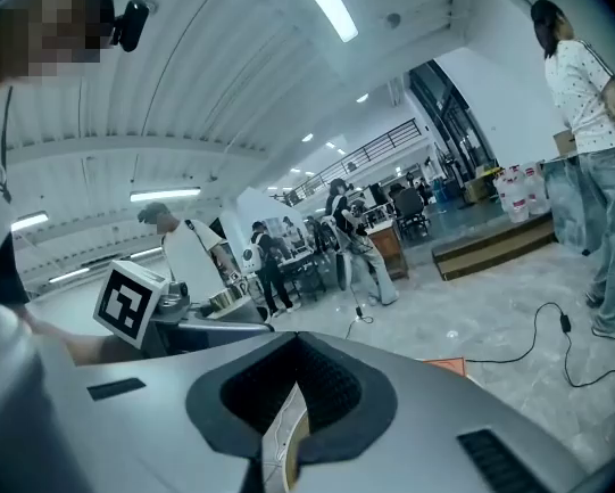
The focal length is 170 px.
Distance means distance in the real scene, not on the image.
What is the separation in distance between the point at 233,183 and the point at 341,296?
336.3 centimetres

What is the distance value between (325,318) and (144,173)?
3360 millimetres

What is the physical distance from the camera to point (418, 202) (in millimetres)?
2482

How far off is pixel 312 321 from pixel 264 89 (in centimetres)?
303.0

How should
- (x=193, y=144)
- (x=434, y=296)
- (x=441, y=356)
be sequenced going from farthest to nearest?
1. (x=193, y=144)
2. (x=434, y=296)
3. (x=441, y=356)

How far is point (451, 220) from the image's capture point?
8.581 feet

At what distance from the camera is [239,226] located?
12.994 feet

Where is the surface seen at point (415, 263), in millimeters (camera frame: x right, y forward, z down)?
(1601, 2337, 252)

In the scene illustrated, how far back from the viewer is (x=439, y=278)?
1.718 meters

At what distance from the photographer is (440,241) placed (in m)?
2.090

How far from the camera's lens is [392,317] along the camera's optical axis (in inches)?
59.83

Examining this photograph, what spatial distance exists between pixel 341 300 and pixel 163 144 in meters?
3.142

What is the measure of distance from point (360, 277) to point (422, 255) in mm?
1105

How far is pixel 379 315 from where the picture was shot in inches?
64.60

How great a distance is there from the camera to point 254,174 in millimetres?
3409

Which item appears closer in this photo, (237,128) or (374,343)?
(374,343)

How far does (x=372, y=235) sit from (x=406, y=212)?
0.864 m

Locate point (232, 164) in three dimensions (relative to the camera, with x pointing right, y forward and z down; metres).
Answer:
(-1.416, 2.919, -1.569)

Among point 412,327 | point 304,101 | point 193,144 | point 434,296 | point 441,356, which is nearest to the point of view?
point 441,356

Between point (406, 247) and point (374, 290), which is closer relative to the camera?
point (374, 290)

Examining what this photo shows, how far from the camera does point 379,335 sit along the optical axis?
1.358 metres

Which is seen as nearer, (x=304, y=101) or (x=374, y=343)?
(x=374, y=343)

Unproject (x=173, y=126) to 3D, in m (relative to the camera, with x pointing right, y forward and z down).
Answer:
(-1.597, 1.474, -1.453)
